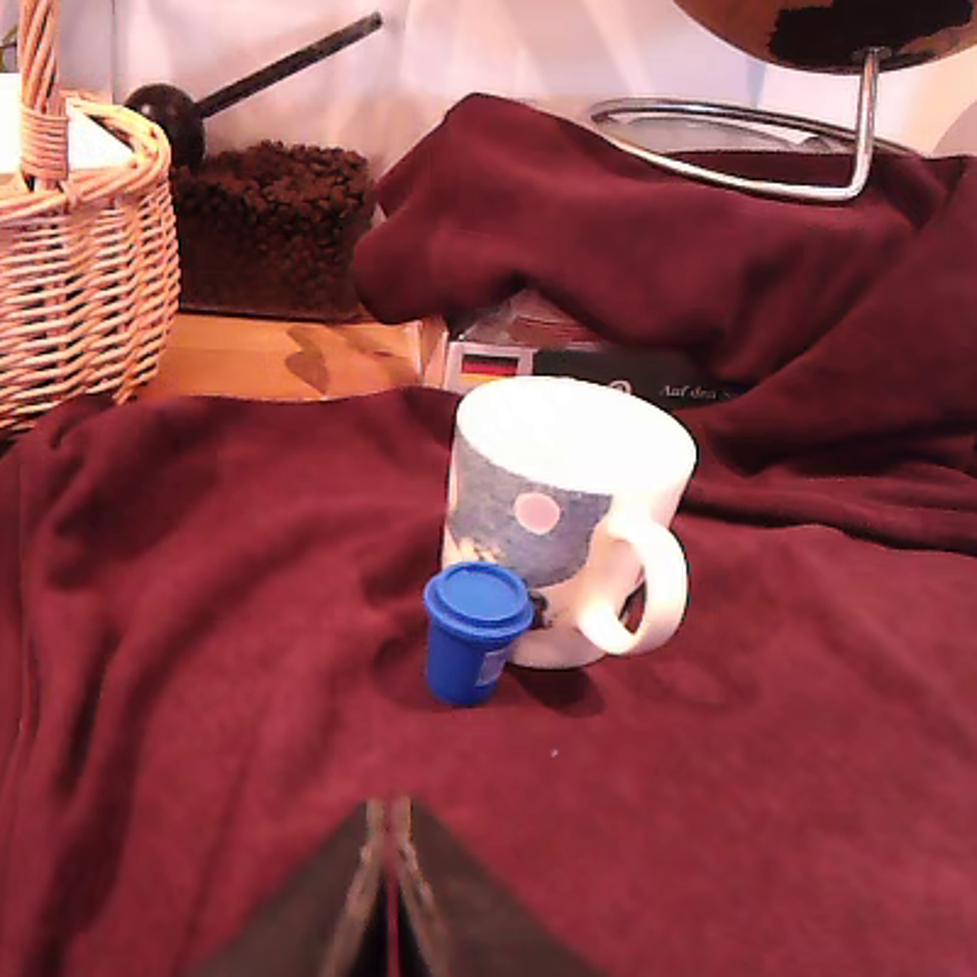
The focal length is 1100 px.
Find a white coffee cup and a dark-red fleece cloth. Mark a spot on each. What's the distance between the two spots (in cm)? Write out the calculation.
White coffee cup: at (570, 472), depth: about 36.4 cm
Dark-red fleece cloth: at (819, 824), depth: about 35.3 cm
Gap across the image: about 13.7 cm
Depth gap = 36.4 - 35.3 = 1.1 cm
Distance = sqrt(gap across the image^2 + depth gap^2) = sqrt(13.7^2 + 1.1^2) = 13.7 cm
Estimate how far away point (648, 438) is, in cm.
39.8
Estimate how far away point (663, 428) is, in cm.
39.8
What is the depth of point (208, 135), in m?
0.65
